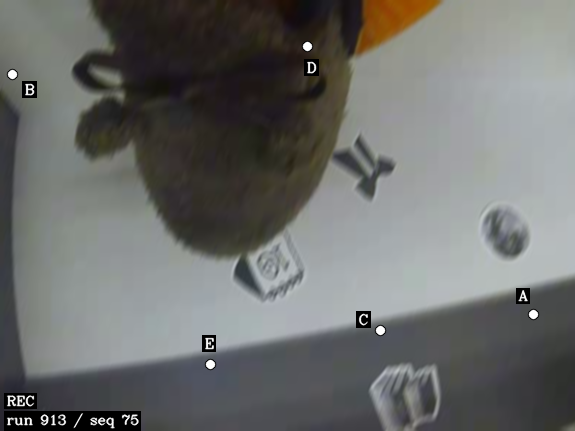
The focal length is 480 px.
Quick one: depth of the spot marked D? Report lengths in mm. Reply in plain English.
Roughly 118 millimetres from the viewpoint.
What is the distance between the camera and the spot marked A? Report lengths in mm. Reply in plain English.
Approximately 284 millimetres.
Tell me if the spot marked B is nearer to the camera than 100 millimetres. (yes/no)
no
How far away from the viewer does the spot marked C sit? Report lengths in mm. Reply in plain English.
It's 273 millimetres away.
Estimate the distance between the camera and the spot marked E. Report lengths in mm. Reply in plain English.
Estimated at 259 millimetres.
